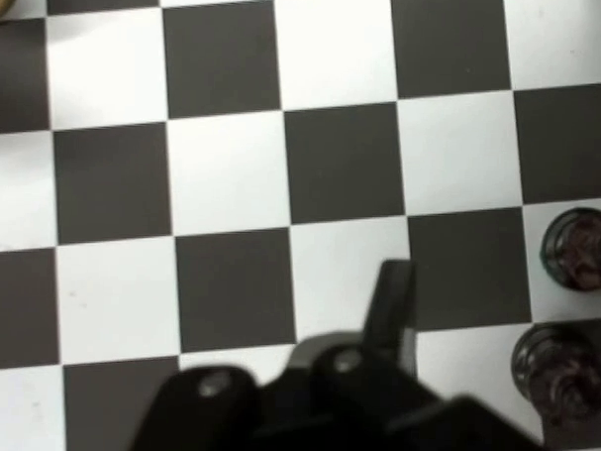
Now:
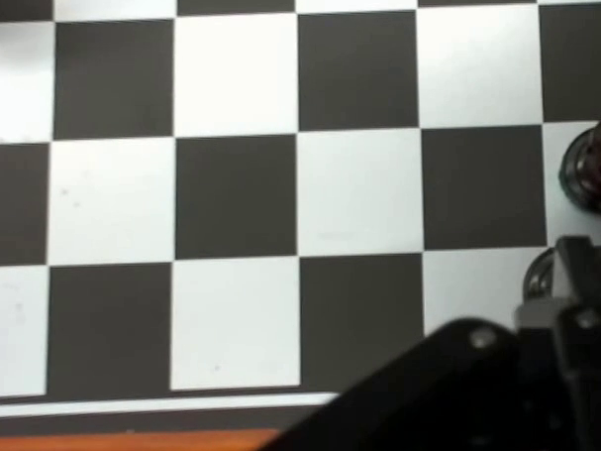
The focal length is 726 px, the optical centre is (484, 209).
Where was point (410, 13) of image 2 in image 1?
[391, 105]
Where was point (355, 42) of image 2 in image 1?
[341, 135]
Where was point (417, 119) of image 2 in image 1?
[403, 208]
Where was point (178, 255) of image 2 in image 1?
[184, 348]
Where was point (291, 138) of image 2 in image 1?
[284, 231]
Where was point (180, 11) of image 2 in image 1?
[172, 114]
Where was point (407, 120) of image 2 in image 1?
[394, 209]
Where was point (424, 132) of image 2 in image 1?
[410, 219]
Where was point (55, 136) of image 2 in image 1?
[60, 241]
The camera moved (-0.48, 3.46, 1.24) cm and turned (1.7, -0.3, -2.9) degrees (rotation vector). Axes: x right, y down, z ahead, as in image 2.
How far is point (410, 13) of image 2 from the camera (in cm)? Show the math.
Match in image 1: (391, 105)
Lens distortion: small
Without the rotation = (391, 105) rotated by (-1.7, 0.3, 2.9) degrees = (400, 122)
Parallax in y = 122 - 13 = 109 px
Pixels from centre = 122 - 209 = -87 px
Depth = (focal length · move down - pixels from centre · move ahead) / parallax = (726 · 3.46 - (-87) · 1.24) / 109 = (2511.96 - (-107.88)) / 109 = 2619.84 / 109 = 24.0 cm
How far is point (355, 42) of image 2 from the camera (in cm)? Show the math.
Match in image 1: (341, 135)
Lens distortion: small
Without the rotation = (341, 135) rotated by (-1.7, 0.3, 2.9) degrees = (349, 150)
Parallax in y = 150 - 42 = 108 px
Pixels from centre = 150 - 209 = -59 px
Depth = (focal length · move down - pixels from centre · move ahead) / parallax = (726 · 3.46 - (-59) · 1.24) / 108 = (2511.96 - (-73.16)) / 108 = 2585.12 / 108 = 23.9 cm
